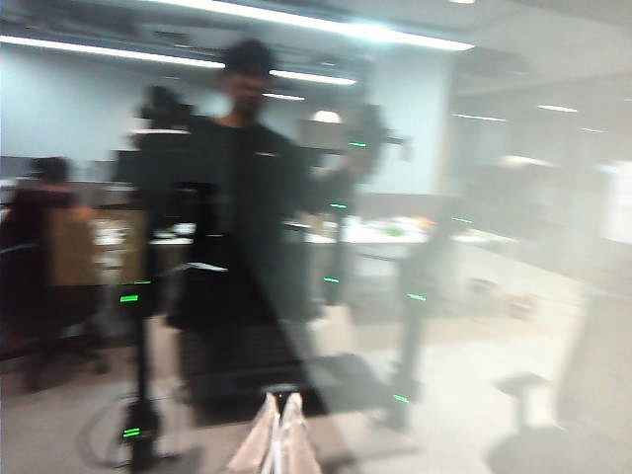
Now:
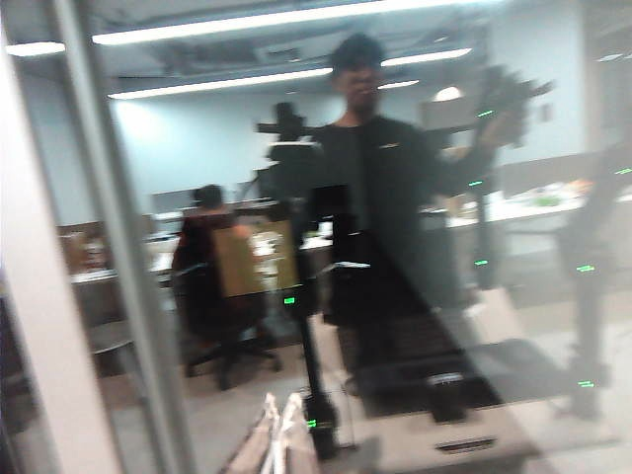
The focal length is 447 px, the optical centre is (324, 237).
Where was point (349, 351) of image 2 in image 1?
[188, 354]
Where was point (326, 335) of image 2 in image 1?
[166, 338]
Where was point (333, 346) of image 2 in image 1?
[172, 350]
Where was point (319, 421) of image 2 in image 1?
[141, 429]
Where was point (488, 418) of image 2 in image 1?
[314, 427]
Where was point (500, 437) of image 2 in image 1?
[321, 446]
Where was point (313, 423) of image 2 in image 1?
[136, 431]
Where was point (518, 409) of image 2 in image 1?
[342, 419]
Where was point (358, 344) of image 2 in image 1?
[199, 348]
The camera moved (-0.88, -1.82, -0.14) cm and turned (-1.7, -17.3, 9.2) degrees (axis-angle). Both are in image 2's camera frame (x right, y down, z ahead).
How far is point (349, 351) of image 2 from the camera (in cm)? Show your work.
Same point in image 1: (188, 354)
Lens distortion: small
Corrected for the turn = (188, 354) rotated by (1.7, 17.3, -9.2) degrees = (345, 345)
Shift in y = 345 − 351 = -6 px, too small to triangulate
Depth by eye ≈ 142.5 cm
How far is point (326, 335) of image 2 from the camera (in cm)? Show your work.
Same point in image 1: (166, 338)
Lens distortion: small
Corrected for the turn = (166, 338) rotated by (1.7, 17.3, -9.2) degrees = (323, 331)
Shift in y = 331 − 335 = -4 px, too small to triangulate
Depth by eye ≈ 152.6 cm
